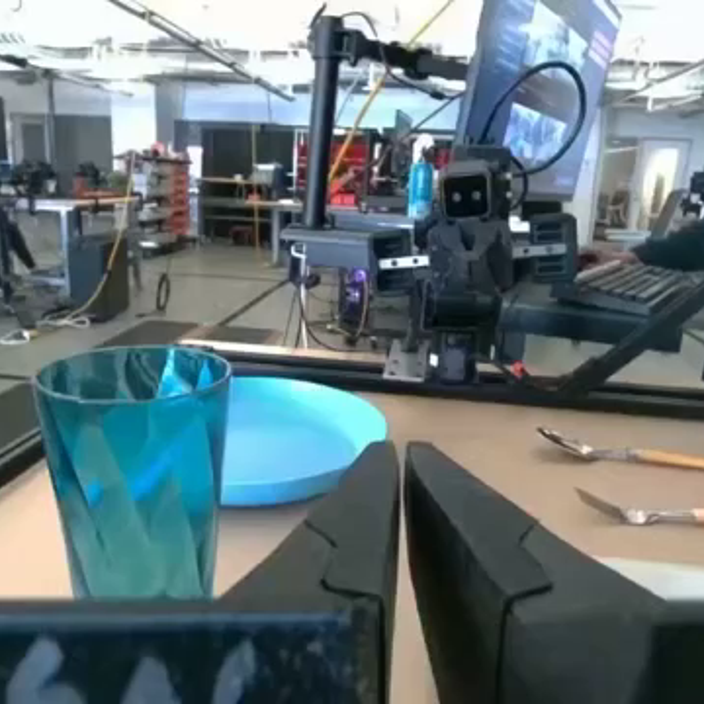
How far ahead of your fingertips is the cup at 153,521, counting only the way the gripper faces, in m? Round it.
Measured along the approach axis, the fingertips are short of the cup at 153,521 by 0.15 m.
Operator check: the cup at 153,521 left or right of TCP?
With the gripper as reference, the cup at 153,521 sits to the left.
